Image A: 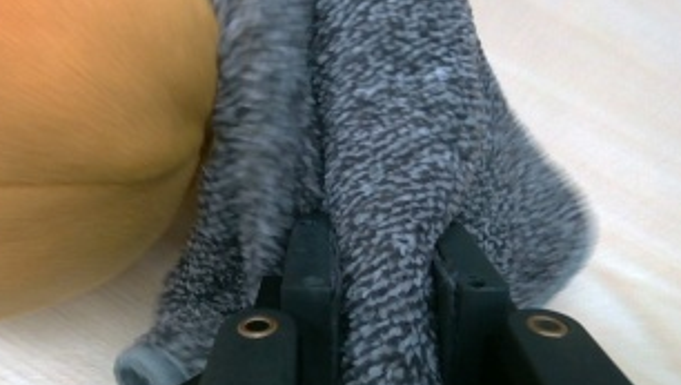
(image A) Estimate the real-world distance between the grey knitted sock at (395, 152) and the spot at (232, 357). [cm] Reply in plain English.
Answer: The distance is about 4.8 centimeters.
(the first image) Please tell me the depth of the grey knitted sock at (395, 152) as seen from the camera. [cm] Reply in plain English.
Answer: The camera is 9.2 centimeters from the grey knitted sock at (395, 152).
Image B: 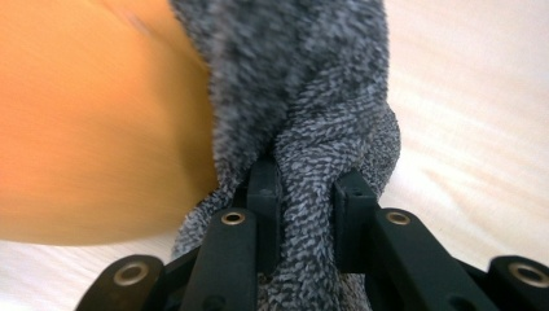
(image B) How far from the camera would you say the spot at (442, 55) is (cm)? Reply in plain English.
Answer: Somewhere near 19.8 centimeters.
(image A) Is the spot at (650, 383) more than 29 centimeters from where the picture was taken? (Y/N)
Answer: N
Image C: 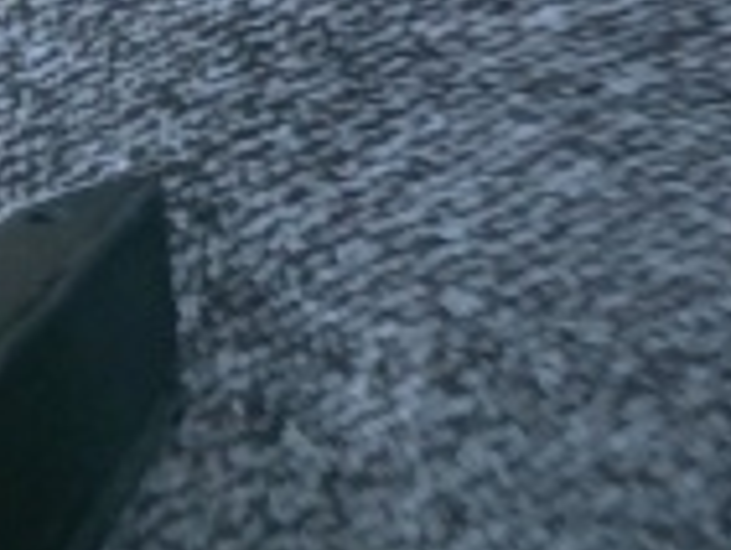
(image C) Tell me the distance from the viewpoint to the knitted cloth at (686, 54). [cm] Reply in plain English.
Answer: About 10.3 centimeters from the camera.
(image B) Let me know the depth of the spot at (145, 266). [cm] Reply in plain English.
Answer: The camera is 5.9 centimeters from the spot at (145, 266).
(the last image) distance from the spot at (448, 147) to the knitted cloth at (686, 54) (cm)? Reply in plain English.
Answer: 2.5 centimeters
